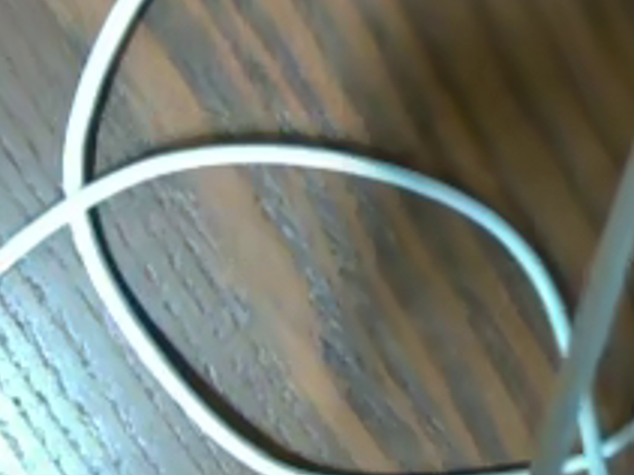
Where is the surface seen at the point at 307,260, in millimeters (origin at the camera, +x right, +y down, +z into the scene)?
(-1, 4, 166)

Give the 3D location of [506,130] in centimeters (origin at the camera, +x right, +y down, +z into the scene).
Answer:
(3.2, -1.8, 16.4)

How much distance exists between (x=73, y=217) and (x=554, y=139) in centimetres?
7.8

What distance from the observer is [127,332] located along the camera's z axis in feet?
0.541

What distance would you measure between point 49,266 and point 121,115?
26 mm

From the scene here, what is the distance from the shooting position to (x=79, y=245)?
0.534 feet

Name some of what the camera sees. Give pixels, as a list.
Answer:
- white cable (310, 160)

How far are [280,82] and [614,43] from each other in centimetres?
5.7

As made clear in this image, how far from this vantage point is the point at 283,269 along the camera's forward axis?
0.544 ft

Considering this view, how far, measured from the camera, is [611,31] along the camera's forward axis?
162mm

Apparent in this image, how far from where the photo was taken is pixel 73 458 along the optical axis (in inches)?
6.60

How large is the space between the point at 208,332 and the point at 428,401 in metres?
0.038

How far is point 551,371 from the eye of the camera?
0.170m

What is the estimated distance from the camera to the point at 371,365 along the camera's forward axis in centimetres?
16.9

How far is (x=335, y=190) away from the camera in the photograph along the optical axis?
164 millimetres
